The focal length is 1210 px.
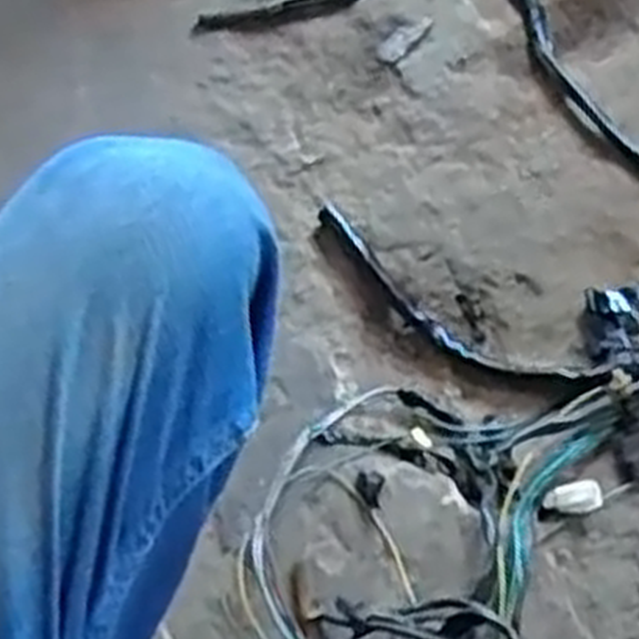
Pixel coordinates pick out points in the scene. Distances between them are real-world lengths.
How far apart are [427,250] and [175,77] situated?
24.5 cm

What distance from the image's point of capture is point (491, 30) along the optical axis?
95.1 centimetres

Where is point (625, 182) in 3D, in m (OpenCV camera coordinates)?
(0.229, -0.103, 0.885)

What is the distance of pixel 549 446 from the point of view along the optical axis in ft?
2.58

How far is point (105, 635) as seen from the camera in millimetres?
475

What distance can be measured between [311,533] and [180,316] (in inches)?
13.76

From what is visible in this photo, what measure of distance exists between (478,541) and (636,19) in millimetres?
461

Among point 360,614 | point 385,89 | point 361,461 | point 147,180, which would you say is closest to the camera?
point 147,180

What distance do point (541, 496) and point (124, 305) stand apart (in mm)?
407

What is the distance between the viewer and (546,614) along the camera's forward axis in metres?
0.74

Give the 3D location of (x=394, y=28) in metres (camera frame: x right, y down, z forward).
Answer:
(0.061, -0.235, 0.961)

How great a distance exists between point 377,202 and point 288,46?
163 millimetres

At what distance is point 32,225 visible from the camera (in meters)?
0.46

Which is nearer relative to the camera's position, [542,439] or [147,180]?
[147,180]

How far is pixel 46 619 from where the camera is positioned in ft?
1.49

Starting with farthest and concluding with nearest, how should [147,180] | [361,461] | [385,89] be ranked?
[385,89] → [361,461] → [147,180]

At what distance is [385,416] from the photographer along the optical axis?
822 millimetres

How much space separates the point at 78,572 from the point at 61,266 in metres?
0.11

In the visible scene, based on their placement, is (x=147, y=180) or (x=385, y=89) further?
(x=385, y=89)

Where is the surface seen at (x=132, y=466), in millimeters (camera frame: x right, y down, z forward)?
(-68, 54, 458)

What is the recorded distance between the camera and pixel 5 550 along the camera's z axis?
0.45 metres

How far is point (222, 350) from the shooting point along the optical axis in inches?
18.22
